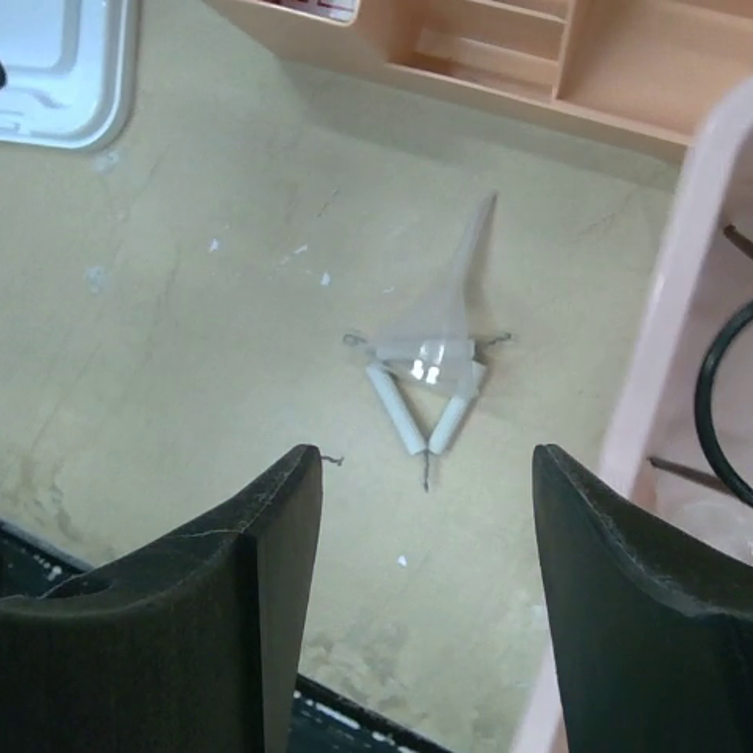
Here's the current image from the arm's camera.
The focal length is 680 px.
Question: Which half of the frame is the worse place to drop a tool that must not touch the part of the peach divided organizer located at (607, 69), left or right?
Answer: Right.

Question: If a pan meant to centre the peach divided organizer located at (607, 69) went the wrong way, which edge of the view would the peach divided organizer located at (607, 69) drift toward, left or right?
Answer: Right.

